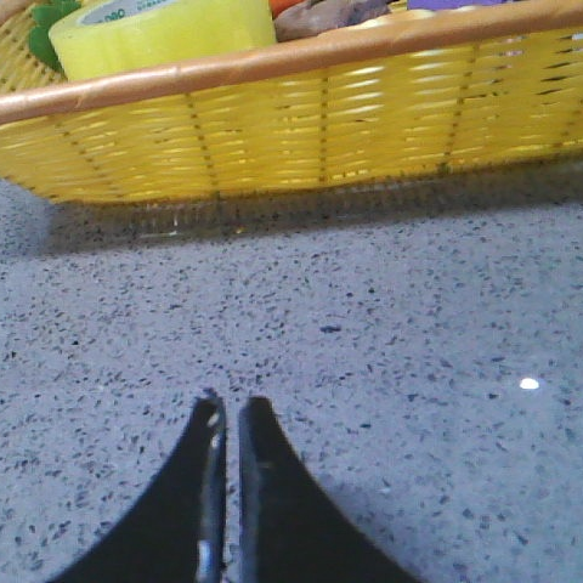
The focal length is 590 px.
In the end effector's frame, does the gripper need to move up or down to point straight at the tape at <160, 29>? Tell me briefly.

Move up.

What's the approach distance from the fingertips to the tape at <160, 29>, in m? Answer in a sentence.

The forward offset of the tape at <160, 29> from the gripper's fingertips along the gripper's axis is 0.188 m.

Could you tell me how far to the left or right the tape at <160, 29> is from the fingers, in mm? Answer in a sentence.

Seen from the wrist camera, the tape at <160, 29> is offset from the fingertips by 26 mm left.

